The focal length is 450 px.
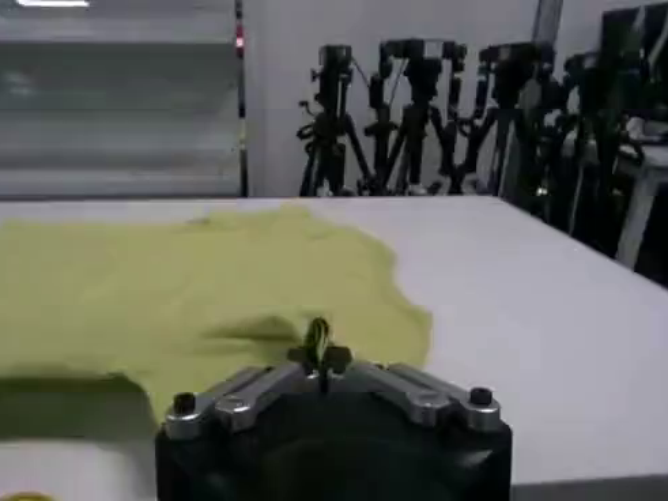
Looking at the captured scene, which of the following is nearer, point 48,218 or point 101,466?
point 101,466

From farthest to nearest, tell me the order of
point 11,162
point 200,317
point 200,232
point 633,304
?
1. point 11,162
2. point 200,232
3. point 633,304
4. point 200,317

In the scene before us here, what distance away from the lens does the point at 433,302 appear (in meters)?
0.440

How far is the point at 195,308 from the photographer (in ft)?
1.283

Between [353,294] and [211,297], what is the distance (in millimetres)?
133

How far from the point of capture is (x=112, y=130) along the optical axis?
1.437 m

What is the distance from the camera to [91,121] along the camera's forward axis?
1419mm

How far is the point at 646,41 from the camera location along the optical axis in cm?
149.9

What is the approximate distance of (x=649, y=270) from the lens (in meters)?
1.594

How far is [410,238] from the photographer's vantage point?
0.607 meters

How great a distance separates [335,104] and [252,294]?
0.872 metres

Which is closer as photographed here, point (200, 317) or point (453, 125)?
point (200, 317)

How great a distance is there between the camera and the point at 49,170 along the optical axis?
1.192 metres

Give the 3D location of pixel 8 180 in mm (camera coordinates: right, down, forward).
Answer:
(-846, -182, 1118)

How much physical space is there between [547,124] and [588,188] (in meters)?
0.236

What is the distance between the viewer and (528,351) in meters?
0.366

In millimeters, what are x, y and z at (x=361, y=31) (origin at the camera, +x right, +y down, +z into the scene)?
(96, -780, 1631)

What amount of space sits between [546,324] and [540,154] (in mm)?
1050

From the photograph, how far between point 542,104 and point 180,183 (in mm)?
979

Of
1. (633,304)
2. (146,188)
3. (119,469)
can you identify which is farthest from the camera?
(146,188)

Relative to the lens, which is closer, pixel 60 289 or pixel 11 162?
pixel 60 289

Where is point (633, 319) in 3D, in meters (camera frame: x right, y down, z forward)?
(0.271, 0.062, 0.420)

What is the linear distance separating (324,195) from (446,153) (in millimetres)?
449
